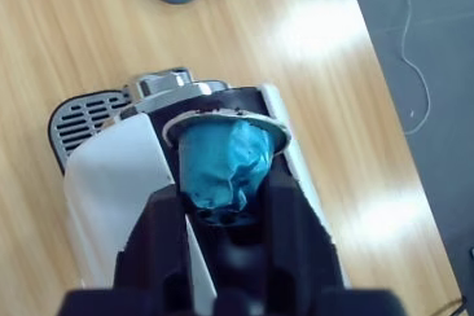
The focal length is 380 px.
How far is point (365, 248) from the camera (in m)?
0.449
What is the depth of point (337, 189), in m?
0.441
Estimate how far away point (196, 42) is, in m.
0.387
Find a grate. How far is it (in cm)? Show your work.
Pixel: (80, 115)
Edge pixels: (51, 148), (108, 90)
Apparent size = sqrt((108 - 51)^2 + (148 - 90)^2) = 81 px
Physical size ≈ 6.5 cm
Depth = focal length * physical size / apparent size = 380 * 6.5 / 81 = 30.5 cm
